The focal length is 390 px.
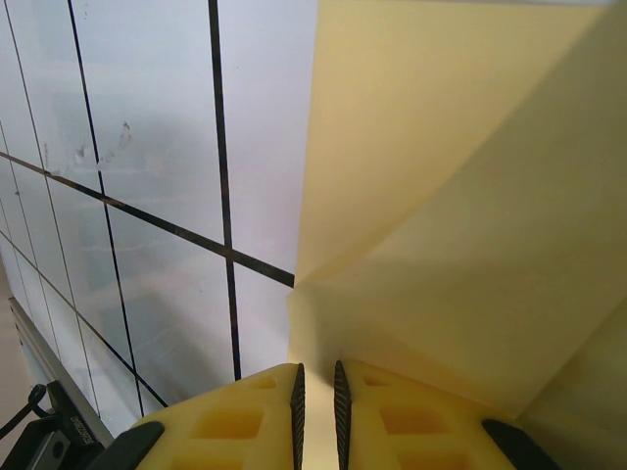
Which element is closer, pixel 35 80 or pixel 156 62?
pixel 156 62

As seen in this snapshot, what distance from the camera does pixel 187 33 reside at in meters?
0.104

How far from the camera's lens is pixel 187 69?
4.27 inches

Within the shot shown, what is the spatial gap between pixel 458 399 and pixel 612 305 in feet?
0.098

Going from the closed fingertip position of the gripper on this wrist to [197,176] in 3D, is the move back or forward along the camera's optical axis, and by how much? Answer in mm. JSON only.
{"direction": "forward", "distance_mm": 26}

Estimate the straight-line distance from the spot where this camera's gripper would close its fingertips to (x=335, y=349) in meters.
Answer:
0.009

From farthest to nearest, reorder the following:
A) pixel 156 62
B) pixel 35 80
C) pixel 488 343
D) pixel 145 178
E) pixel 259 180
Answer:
pixel 35 80 → pixel 145 178 → pixel 156 62 → pixel 259 180 → pixel 488 343

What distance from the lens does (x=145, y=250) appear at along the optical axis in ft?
0.527

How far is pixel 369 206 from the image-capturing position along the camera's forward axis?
0.077m

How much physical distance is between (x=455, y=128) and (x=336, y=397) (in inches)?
2.44

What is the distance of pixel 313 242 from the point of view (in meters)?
0.090

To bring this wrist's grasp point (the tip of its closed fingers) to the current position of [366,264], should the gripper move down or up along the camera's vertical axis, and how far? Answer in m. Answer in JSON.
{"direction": "up", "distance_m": 0.029}

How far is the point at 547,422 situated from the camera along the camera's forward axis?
63 mm

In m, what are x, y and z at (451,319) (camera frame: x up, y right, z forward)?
(-0.015, 0.025, 0.070)

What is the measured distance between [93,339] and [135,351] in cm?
8.2

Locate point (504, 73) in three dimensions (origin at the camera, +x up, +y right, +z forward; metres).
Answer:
(0.024, 0.027, 0.055)

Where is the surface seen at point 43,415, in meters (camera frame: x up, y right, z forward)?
(-0.179, -0.273, 0.388)

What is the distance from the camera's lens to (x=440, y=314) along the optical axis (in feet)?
0.236

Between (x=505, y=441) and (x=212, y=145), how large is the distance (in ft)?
0.314

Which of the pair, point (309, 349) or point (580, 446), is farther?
point (309, 349)

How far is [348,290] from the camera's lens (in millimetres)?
86

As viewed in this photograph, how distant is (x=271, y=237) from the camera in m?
0.101

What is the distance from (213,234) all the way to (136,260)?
70 millimetres

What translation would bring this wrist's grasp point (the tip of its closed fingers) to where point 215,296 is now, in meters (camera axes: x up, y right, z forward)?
(0.015, -0.035, 0.036)

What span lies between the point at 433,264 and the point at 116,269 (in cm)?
17.4

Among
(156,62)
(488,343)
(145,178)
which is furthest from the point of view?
(145,178)

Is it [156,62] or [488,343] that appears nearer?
[488,343]
